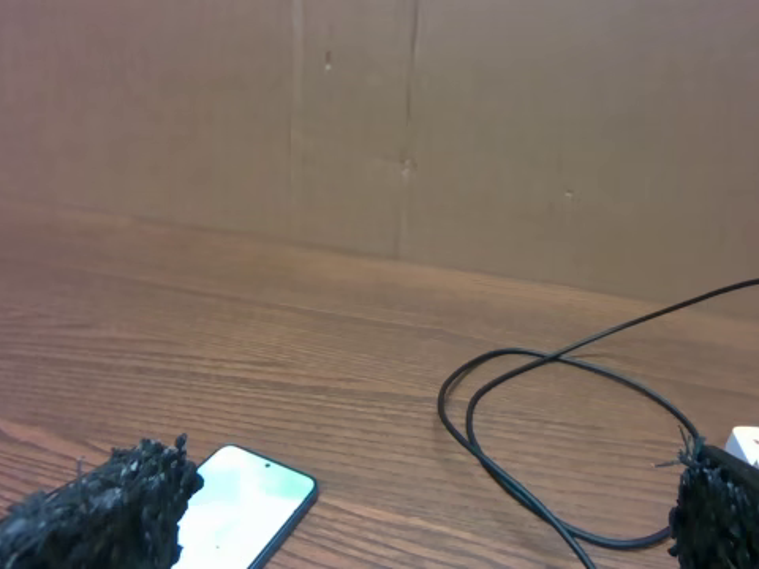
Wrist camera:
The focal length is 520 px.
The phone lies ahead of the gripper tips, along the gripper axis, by 14.5 cm.
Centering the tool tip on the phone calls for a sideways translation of 10.7 cm to the left.
